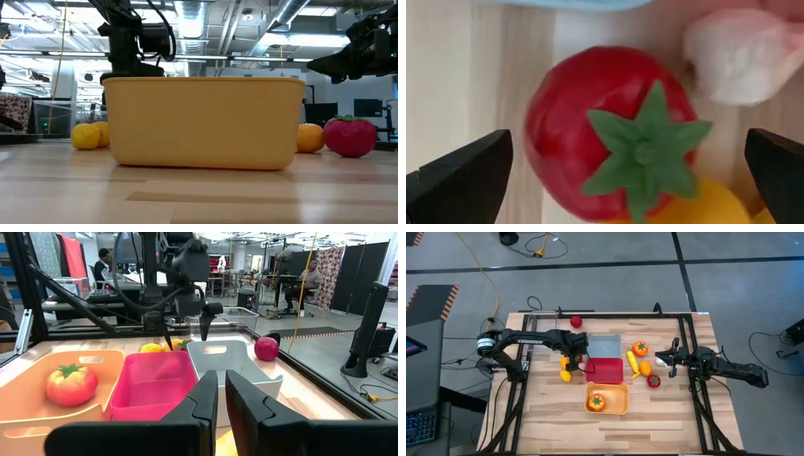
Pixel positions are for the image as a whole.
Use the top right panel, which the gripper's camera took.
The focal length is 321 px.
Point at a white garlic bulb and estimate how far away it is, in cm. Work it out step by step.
Position in the image: (745, 57)
Endpoints: (757, 9), (757, 103)
Size in pixels = 103 - 9 = 94 px
Physical size ≈ 3.5 cm
Distance from the camera = focal length · physical size / size in pixels = 321 · 3.5 / 94 = 12.0 cm
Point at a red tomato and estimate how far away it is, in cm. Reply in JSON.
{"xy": [607, 131], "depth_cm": 10.1}
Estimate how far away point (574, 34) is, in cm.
15.5
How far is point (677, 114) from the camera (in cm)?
10.9
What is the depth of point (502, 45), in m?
0.159
